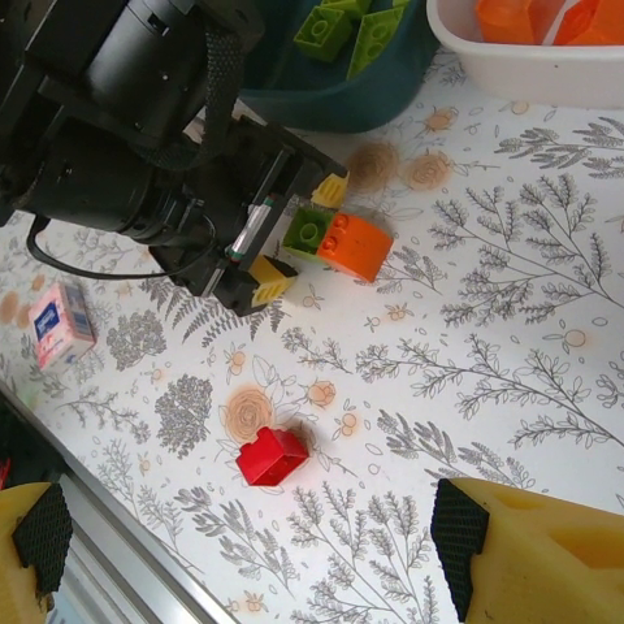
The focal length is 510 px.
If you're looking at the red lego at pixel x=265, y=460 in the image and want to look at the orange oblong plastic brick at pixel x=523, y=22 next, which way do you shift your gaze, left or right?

right

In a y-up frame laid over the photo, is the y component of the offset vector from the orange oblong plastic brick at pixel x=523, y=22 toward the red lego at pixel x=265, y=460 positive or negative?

negative

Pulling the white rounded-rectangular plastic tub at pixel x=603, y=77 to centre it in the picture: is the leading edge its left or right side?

left

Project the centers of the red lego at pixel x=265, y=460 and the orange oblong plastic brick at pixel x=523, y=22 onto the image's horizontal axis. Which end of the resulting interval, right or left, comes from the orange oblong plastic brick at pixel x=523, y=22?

right

